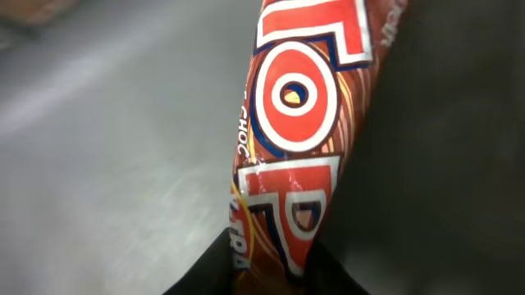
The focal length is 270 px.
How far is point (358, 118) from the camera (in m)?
0.067
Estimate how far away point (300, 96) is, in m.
0.067
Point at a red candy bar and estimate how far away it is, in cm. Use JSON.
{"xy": [325, 38], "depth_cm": 6.6}
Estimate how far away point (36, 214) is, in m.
0.117
